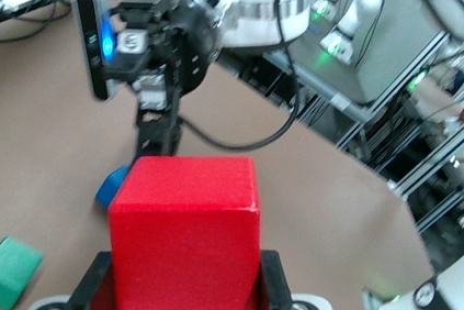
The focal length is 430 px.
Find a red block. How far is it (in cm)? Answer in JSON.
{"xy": [183, 212], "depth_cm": 13.4}
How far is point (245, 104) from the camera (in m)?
1.279
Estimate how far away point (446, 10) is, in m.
0.396
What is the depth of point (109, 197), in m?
0.651
